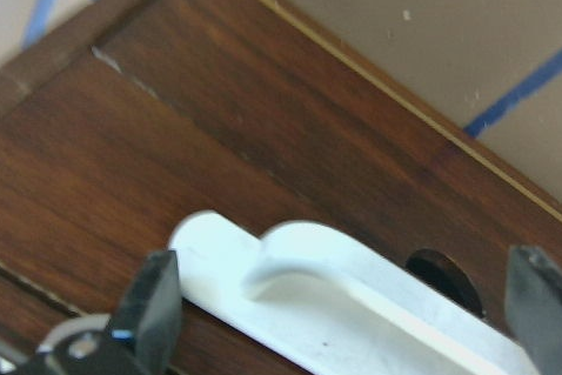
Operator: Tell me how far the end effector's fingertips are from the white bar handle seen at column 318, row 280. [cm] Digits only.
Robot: 1.3
